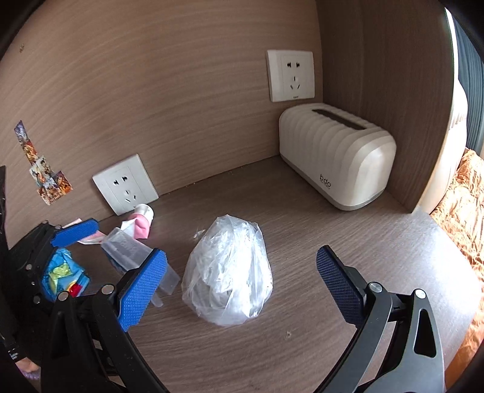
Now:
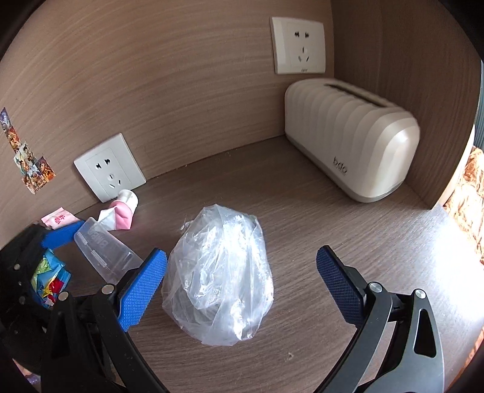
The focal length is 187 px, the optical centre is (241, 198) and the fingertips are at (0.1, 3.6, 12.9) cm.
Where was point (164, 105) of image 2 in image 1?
[176, 131]
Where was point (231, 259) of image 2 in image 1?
[240, 255]
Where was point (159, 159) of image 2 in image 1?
[171, 177]
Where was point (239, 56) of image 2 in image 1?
[240, 87]
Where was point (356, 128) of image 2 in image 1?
[337, 148]
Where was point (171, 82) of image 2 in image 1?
[182, 110]
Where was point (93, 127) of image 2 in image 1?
[111, 147]
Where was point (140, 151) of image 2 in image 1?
[154, 170]
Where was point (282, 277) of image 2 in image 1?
[279, 271]
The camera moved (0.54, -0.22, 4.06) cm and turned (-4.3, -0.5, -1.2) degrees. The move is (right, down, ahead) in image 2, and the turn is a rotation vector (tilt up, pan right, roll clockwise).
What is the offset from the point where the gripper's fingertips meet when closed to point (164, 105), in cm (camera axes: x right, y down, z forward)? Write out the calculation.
Match in image 1: (176, 131)
Lens distortion: too large to triangulate
Depth by eye ≈ 18.9 cm
Right of the camera ≈ -9.2 cm
Down from the camera ≈ -11.1 cm
Offset = (right, down, depth) - fingertips = (-9.2, -11.1, 18.9) - (0.1, 3.6, 12.9) = (-9.3, -14.7, 6.0) cm
Would closing now pinch that exact spot? no
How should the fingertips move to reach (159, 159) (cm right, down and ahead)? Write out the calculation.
Match in image 1: (171, 177)
Lens distortion: too large to triangulate
Depth by eye ≈ 23.4 cm
Right of the camera ≈ -11.3 cm
Down from the camera ≈ -5.4 cm
Offset = (right, down, depth) - fingertips = (-11.3, -5.4, 23.4) - (0.1, 3.6, 12.9) = (-11.4, -9.0, 10.5) cm
Would closing now pinch that exact spot? no
